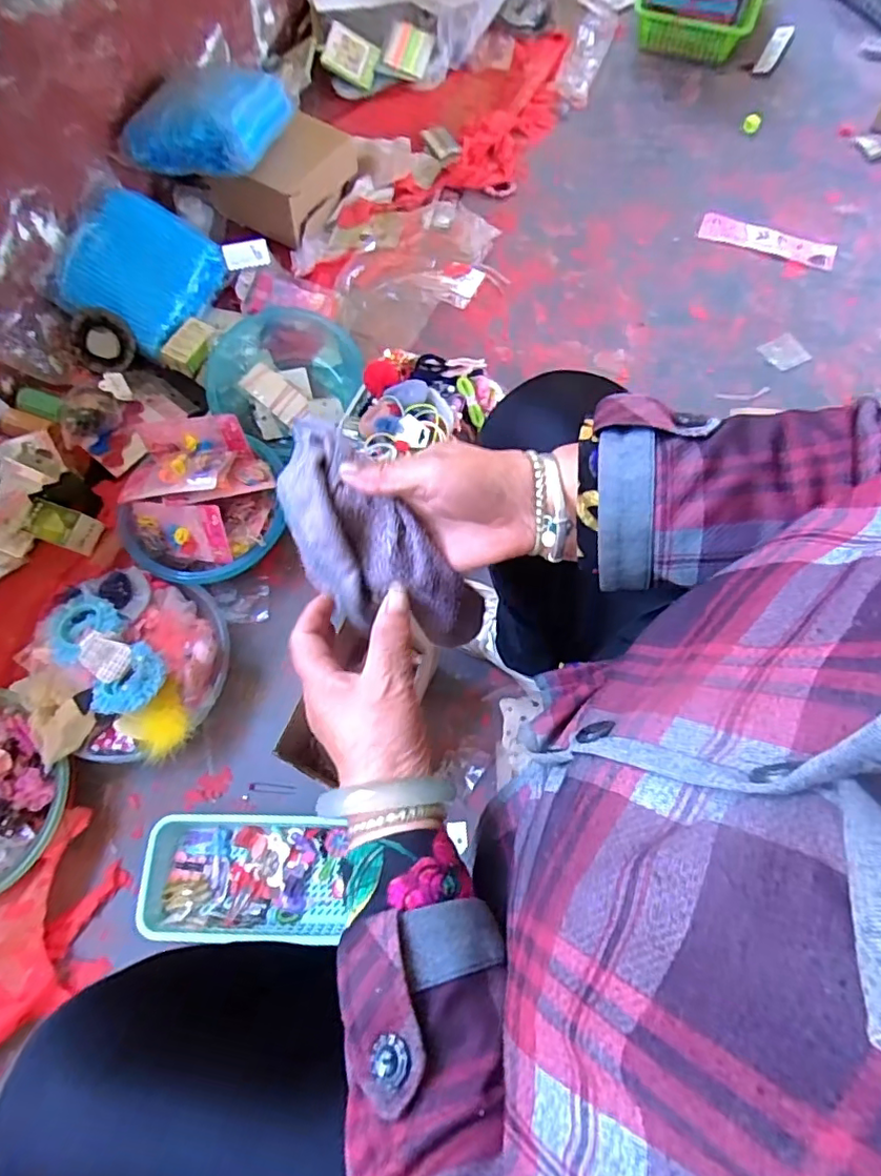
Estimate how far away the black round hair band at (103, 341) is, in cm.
92.5
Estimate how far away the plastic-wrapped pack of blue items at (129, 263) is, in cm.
95.1
